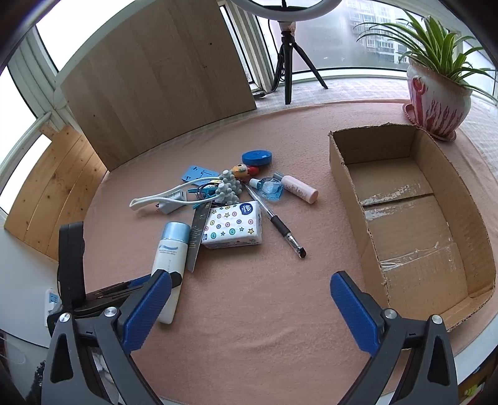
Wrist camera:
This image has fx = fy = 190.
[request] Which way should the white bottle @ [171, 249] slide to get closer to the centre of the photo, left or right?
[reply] Right
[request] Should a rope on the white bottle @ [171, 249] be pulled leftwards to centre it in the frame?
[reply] No
